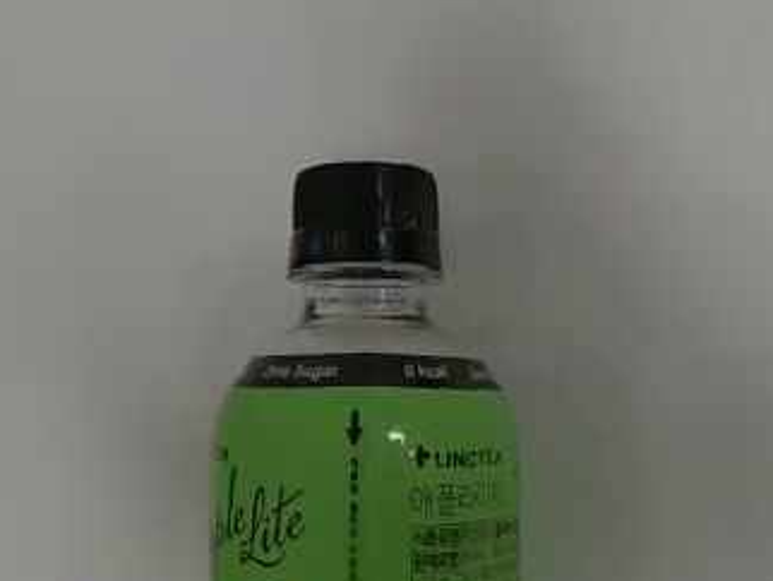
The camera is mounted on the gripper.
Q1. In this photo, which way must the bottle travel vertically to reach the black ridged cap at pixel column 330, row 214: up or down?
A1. up

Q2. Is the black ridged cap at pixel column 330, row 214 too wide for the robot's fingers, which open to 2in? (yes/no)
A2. no

